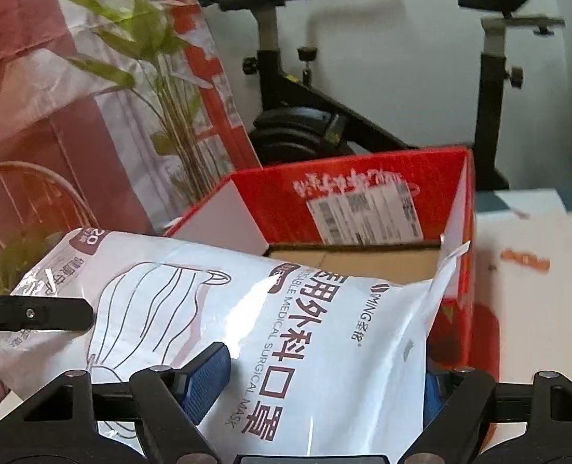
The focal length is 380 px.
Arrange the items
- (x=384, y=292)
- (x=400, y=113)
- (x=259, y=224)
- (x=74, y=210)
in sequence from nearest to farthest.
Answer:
(x=384, y=292) < (x=259, y=224) < (x=74, y=210) < (x=400, y=113)

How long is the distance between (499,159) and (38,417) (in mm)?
1311

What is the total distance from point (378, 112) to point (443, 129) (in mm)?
218

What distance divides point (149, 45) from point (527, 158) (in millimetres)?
1124

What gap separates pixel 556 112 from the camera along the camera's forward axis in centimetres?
93.4

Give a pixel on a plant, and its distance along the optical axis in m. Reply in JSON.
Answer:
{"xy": [163, 104], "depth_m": 0.769}

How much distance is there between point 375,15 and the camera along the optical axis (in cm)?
103.2

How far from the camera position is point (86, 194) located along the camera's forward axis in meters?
0.62

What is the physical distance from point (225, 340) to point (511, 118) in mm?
1198

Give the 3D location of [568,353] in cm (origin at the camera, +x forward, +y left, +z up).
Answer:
(25.3, -24.0, -10.0)

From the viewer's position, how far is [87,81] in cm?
60.4

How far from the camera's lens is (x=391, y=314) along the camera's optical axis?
0.13 m

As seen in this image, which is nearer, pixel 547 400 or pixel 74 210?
pixel 547 400

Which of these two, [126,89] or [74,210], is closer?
[74,210]

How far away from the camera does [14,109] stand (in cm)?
48.3

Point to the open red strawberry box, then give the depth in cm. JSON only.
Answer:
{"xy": [355, 176], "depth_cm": 42.5}

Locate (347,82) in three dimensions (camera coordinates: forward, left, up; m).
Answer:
(1.189, -0.193, 0.491)

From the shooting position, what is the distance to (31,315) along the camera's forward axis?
170 millimetres

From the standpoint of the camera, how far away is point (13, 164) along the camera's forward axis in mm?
491
